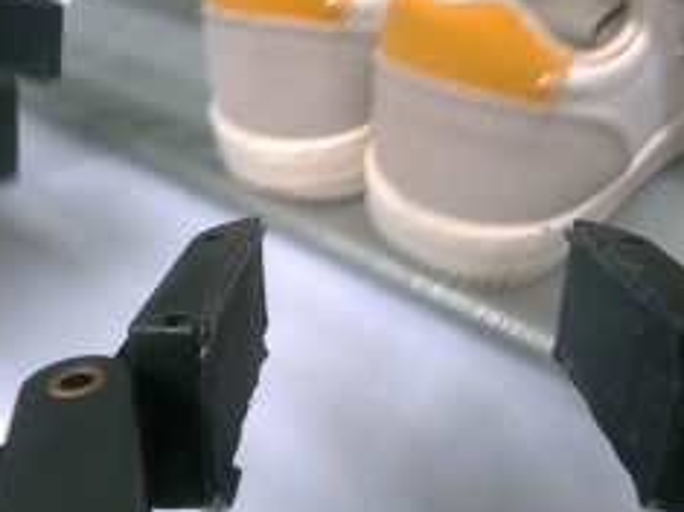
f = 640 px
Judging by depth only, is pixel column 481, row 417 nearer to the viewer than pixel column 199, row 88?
Yes.
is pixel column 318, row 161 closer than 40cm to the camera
Yes.
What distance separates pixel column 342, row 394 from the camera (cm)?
15.3cm.
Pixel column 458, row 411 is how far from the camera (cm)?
14.6cm.
